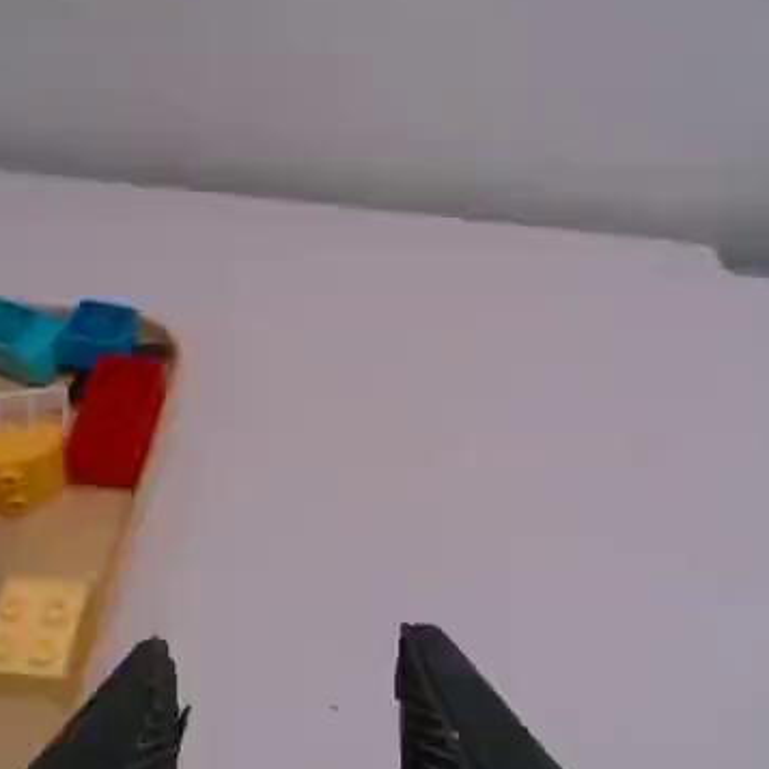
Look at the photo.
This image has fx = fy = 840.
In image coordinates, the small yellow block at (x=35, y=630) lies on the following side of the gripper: left.
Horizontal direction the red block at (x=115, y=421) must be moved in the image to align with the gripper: right.
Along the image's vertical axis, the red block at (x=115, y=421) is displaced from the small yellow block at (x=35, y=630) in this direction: up.
